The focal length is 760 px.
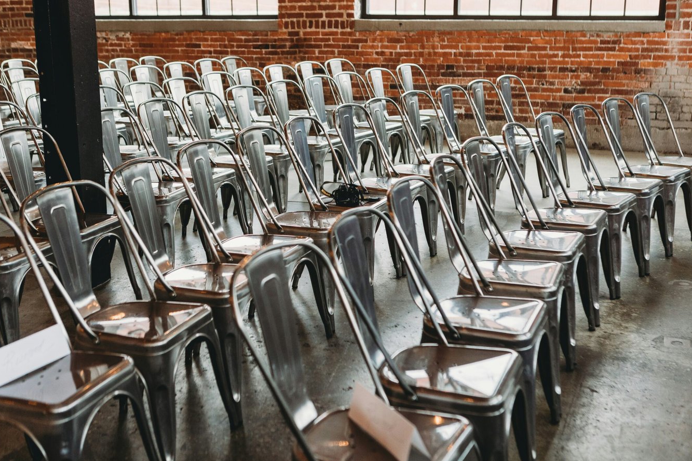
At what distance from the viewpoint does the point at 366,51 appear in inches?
345

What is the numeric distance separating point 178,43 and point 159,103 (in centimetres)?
478

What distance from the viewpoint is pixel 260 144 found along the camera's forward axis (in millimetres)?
3971

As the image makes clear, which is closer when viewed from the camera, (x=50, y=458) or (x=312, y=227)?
(x=50, y=458)

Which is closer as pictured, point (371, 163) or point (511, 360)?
point (511, 360)

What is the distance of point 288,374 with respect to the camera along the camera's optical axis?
1.98 metres

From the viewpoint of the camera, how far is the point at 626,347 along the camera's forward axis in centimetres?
336

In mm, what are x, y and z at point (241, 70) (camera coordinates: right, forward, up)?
(-960, 6950, 1471)

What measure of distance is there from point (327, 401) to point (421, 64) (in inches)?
249

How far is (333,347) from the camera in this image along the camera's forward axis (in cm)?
336

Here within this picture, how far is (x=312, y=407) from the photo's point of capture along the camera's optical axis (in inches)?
80.2

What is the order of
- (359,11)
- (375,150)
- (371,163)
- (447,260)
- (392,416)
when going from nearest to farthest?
(392,416) < (447,260) < (375,150) < (371,163) < (359,11)

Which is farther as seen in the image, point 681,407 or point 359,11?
point 359,11

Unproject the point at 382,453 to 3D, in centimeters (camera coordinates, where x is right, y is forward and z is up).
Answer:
(8, 172, -50)

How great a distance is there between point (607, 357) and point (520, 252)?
59cm

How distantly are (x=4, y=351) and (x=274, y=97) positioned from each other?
440cm

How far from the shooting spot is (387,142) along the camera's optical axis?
5.64m

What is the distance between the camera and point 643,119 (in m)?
5.43

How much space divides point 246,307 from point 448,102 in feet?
11.5

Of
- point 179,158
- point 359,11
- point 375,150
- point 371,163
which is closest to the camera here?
point 179,158

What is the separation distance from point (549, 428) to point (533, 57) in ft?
20.3

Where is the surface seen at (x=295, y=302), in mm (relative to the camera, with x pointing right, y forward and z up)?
(-263, 3925, -372)

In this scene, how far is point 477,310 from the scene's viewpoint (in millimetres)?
2550
